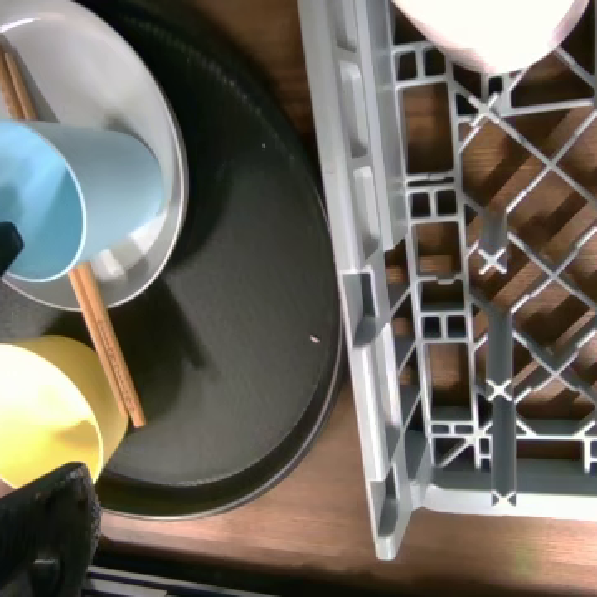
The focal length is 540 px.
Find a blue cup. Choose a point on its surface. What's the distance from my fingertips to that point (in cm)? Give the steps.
Where the fingertips would meet: pixel (350, 494), depth ≈ 9.5 cm
Blue cup: pixel (60, 179), depth ≈ 25.7 cm
Ahead = object depth − fingertip depth = 25.7 − 9.5 = 16.2 cm
Right of the fingertips ≈ -14.0 cm
Down from the fingertips ≈ -9.1 cm
Straight-line distance = √(ahead² + right² + down²) = √(16.2² + (-14.0)² + (-9.1)²) = 23.3 cm
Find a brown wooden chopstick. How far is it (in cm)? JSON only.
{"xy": [4, 65], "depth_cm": 32.2}
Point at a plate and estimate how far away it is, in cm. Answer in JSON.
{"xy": [93, 85], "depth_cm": 31.6}
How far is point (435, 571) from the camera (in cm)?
37.0
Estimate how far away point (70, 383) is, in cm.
34.0
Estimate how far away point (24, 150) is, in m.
0.248
